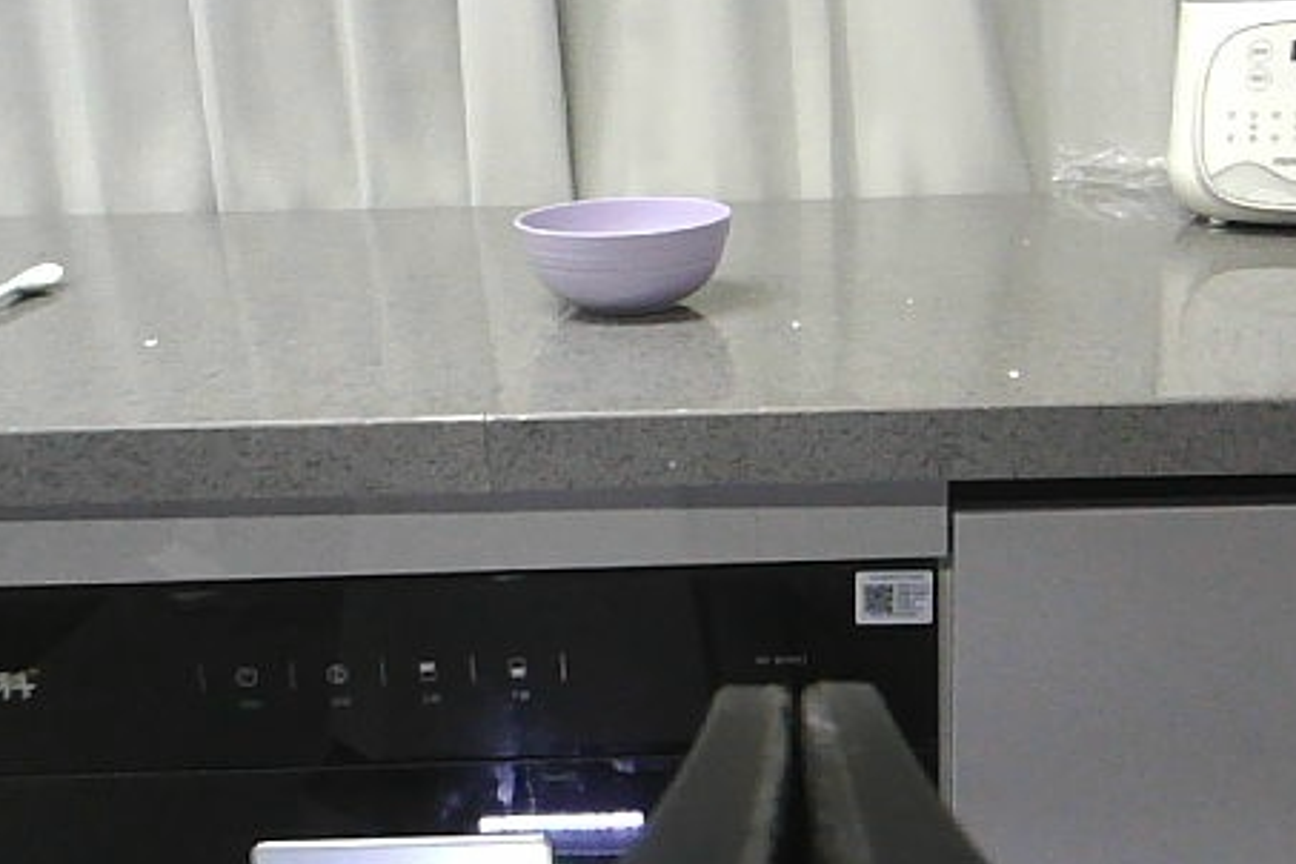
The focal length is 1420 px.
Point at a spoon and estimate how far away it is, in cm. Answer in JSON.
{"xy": [41, 278], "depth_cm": 97.5}
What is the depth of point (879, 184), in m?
1.281
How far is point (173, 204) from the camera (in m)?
1.300
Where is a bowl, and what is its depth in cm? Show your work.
Position in the image: (607, 253)
Endpoints: (527, 256), (719, 256)
Span in the image = 719 - 527 = 192 px
Physical span ≈ 11.6 cm
Depth = focal length * physical span / span in the image = 1420 * 11.6 / 192 = 85.8 cm
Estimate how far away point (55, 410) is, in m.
0.719
